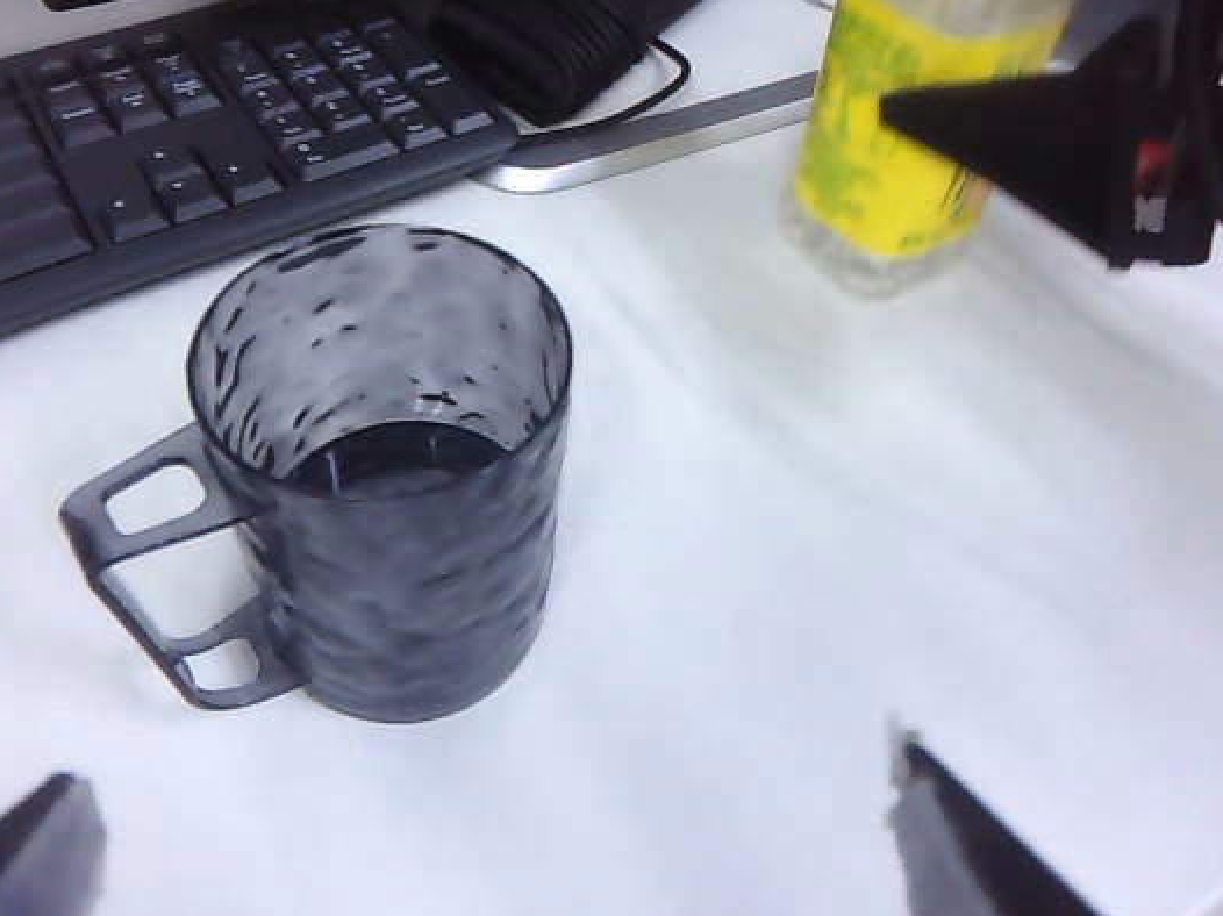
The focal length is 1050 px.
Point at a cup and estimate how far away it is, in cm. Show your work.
Location: (377, 373)
Edge pixels: (295, 684), (333, 230)
Span in the image = sqrt((333 - 295)^2 + (684 - 230)^2) = 456 px
Actual span: about 11.1 cm
Depth = focal length * actual span / span in the image = 1050 * 11.1 / 456 = 25.6 cm
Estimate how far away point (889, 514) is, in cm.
31.1
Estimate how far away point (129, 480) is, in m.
0.205
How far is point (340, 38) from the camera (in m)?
0.417
